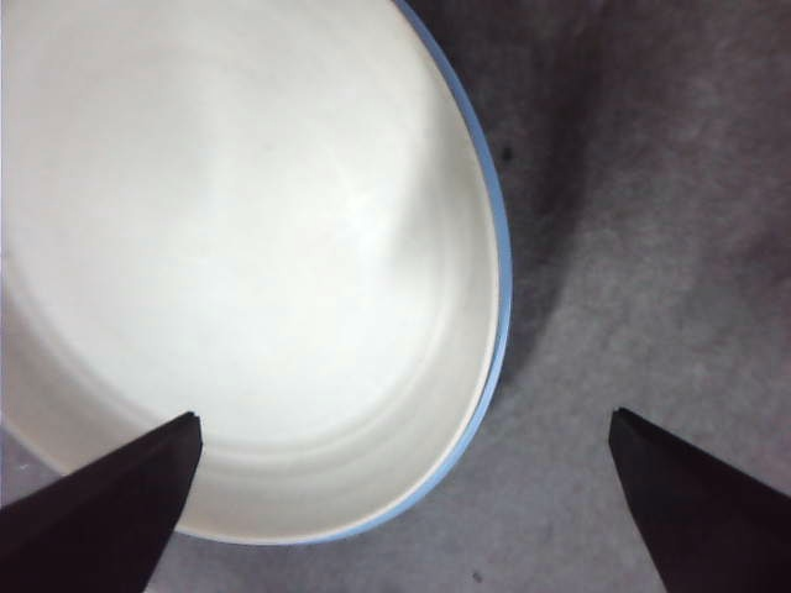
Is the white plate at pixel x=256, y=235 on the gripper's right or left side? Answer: left
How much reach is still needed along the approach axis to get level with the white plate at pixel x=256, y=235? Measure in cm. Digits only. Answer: 8.0
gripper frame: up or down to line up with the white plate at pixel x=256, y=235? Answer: up
